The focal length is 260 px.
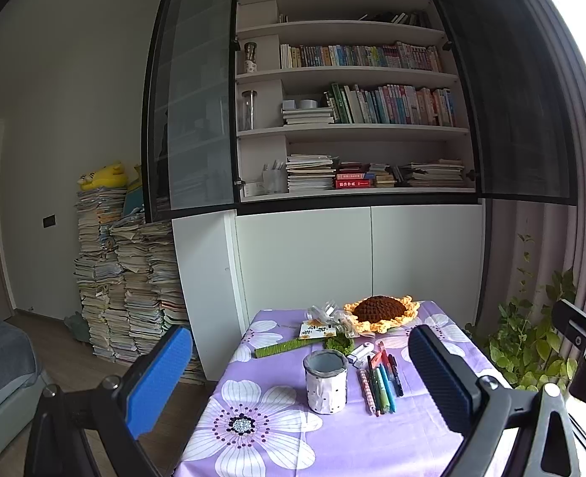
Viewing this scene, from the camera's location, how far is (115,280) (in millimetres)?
1121

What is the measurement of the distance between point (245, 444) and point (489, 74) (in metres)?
1.33

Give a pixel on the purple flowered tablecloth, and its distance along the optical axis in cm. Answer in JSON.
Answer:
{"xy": [344, 450], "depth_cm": 27.4}

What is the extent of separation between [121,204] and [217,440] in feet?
4.62

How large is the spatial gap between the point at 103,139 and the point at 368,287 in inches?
71.32

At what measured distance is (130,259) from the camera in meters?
1.09

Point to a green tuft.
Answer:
(339, 343)

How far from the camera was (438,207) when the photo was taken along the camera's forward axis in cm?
90.1

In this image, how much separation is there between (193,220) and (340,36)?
107.4 cm

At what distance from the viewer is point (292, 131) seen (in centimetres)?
96.6

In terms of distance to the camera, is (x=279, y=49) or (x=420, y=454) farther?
(x=279, y=49)

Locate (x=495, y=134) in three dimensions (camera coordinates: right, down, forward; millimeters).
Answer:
(784, -425, 721)

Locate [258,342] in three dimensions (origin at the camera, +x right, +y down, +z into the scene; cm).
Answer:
(-8.9, 26.3, 61.7)

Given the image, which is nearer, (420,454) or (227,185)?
(420,454)

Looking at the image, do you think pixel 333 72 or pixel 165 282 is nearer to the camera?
pixel 333 72

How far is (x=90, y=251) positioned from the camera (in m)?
1.11

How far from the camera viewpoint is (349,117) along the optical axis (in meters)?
1.02

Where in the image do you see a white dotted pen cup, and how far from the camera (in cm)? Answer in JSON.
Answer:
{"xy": [326, 381], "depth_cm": 34.3}

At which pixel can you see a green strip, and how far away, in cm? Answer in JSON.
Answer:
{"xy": [283, 348], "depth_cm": 56.4}

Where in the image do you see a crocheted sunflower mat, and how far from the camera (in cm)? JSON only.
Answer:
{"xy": [382, 311], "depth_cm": 58.0}

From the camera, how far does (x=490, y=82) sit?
2.136ft

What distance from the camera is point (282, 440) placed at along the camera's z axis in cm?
30.7
